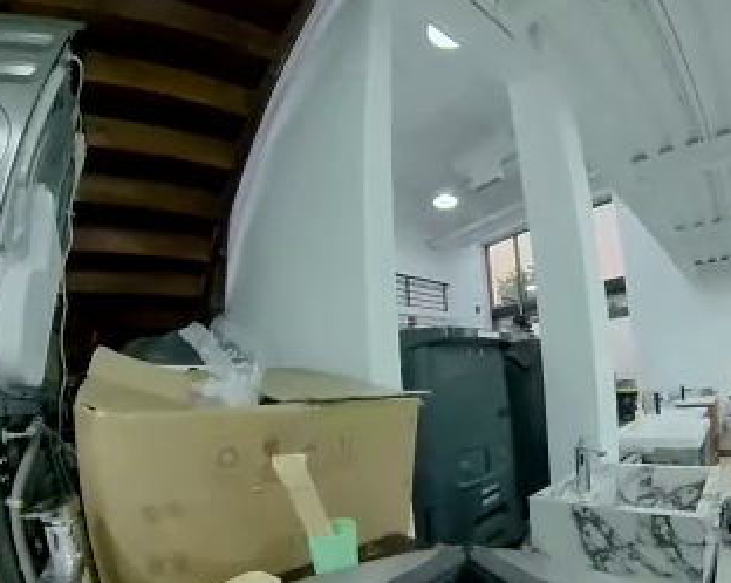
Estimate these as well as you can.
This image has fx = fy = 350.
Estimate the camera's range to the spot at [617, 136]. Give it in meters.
about 2.295 m

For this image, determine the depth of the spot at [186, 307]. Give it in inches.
about 92.4 in

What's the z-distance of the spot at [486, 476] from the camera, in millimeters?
about 1082 mm

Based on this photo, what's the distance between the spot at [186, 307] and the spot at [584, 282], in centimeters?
about 231.5 cm

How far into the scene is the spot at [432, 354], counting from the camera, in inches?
about 45.2 in

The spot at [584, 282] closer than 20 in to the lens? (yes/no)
no

